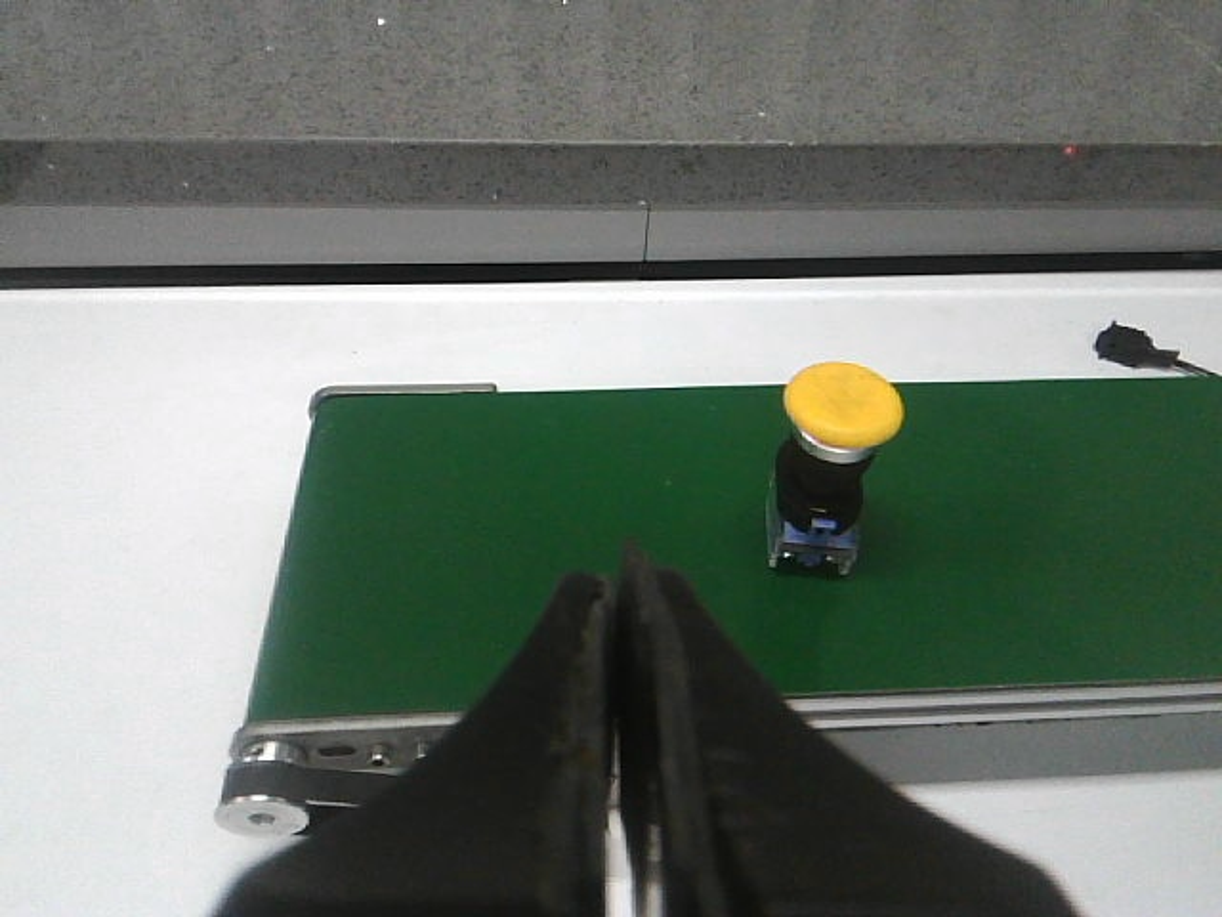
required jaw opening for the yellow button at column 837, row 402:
3.6 centimeters.
